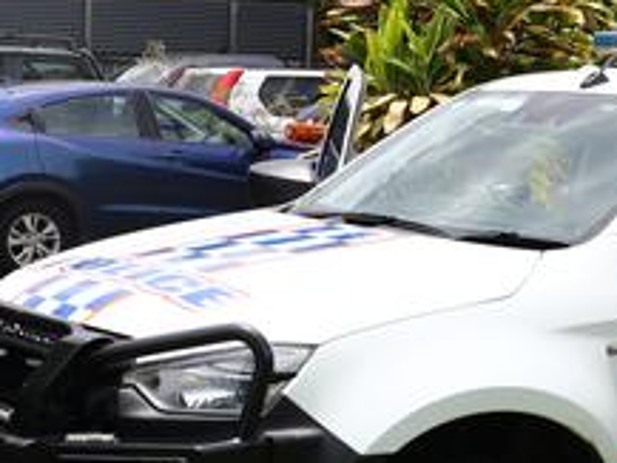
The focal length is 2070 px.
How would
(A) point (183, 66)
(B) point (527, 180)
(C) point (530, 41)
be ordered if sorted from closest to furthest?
(B) point (527, 180)
(C) point (530, 41)
(A) point (183, 66)

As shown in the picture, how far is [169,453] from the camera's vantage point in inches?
205

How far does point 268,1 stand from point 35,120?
1935cm

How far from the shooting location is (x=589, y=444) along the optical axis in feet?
18.6

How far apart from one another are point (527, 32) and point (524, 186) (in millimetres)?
7018

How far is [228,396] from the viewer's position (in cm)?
534

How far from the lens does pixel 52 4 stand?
29663 mm

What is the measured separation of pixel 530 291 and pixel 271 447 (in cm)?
95

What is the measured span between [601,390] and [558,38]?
7.67 m

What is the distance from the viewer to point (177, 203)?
16.5 metres

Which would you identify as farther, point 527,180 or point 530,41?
point 530,41

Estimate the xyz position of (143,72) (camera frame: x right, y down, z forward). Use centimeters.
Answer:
(-202, -195, 2541)

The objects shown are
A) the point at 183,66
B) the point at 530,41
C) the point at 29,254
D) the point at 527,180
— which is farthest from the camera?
the point at 183,66

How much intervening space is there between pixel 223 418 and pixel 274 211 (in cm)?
184

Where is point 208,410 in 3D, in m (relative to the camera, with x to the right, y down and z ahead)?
(-0.26, 0.46, 5.33)

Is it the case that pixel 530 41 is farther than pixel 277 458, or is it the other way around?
pixel 530 41

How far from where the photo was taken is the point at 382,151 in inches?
279

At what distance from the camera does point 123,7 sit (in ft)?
99.8

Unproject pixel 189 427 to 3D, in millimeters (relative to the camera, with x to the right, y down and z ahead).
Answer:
(-308, 505, 5303)

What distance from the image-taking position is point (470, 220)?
6.25 meters

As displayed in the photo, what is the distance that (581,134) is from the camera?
6.47 metres

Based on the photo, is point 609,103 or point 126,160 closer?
point 609,103

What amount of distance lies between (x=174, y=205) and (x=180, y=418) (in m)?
11.2
